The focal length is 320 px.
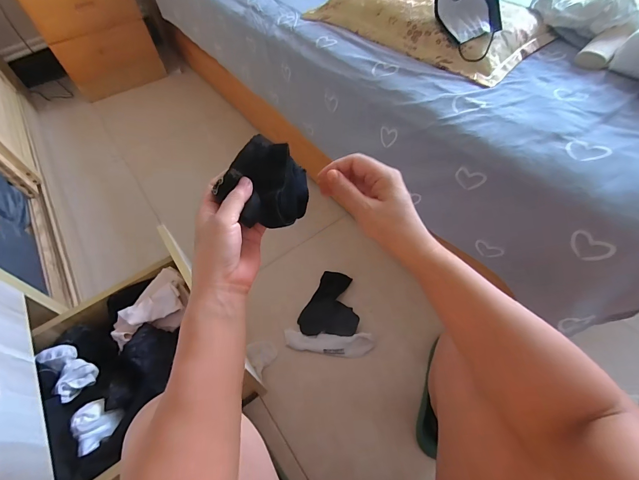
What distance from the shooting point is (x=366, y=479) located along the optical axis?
2.129 ft

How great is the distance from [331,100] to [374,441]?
2.554 feet

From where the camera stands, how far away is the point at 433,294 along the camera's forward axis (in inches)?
12.23

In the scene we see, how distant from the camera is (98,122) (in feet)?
4.90

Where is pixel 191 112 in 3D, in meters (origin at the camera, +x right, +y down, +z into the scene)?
(-0.593, -0.586, 1.455)

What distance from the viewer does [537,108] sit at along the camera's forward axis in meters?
0.51

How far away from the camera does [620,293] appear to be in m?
0.43

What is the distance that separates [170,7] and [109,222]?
93.7 cm

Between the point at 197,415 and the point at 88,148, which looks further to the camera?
the point at 88,148

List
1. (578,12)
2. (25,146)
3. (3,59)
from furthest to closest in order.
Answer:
(3,59) > (25,146) > (578,12)

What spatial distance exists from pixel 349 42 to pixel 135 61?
1335 millimetres

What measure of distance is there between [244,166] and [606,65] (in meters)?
0.67

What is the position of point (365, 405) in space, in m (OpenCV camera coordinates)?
(0.106, 0.383, 0.731)

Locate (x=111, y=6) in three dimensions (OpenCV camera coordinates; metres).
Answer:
(-0.884, -0.991, 1.338)

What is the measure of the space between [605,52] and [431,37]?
30.2cm

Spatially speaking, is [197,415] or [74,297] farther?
[74,297]

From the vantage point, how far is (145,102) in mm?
1560

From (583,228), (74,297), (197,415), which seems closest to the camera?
(197,415)

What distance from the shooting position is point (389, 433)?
699mm

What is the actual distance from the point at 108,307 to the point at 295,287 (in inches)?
17.28

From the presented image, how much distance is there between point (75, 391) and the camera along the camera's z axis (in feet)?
1.89

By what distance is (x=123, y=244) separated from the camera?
123.1 centimetres

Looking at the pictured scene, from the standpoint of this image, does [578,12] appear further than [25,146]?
No
